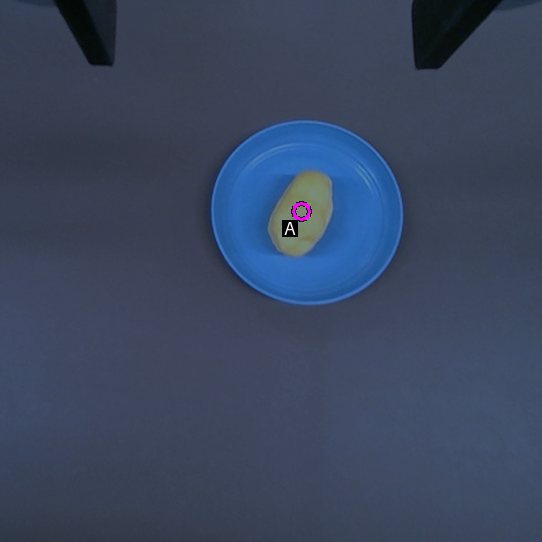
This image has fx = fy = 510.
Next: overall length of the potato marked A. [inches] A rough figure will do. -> My estimate is 3 in.
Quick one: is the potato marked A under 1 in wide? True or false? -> False
